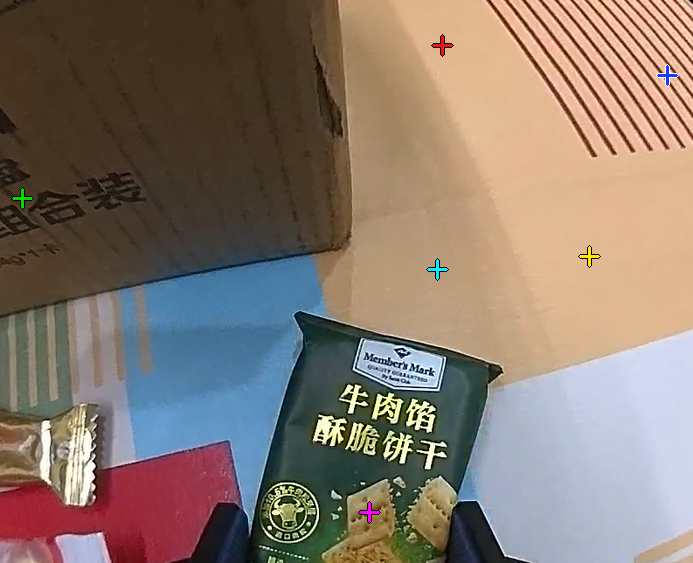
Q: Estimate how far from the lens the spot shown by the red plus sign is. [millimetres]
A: The camera sees the spot shown by the red plus sign at a depth of 209mm.
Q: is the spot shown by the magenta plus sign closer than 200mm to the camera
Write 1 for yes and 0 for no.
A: 1
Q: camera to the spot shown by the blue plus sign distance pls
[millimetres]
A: The distance from the camera to the spot shown by the blue plus sign is 204mm.
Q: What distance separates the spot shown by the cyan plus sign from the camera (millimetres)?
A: From where the picture was taken, the spot shown by the cyan plus sign is about 162mm away.
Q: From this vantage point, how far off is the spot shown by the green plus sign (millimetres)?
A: The depth of the spot shown by the green plus sign is 108mm.
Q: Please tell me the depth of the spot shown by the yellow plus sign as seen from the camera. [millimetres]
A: From where the picture was taken, the spot shown by the yellow plus sign is about 162mm away.
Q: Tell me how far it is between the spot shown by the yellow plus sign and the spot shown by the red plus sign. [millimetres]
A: The estimated distance from the spot shown by the red plus sign to the spot shown by the yellow plus sign is 108mm.
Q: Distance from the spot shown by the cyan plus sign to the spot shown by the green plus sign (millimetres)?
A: The Euclidean distance from the spot shown by the green plus sign to the spot shown by the cyan plus sign measures 117mm.
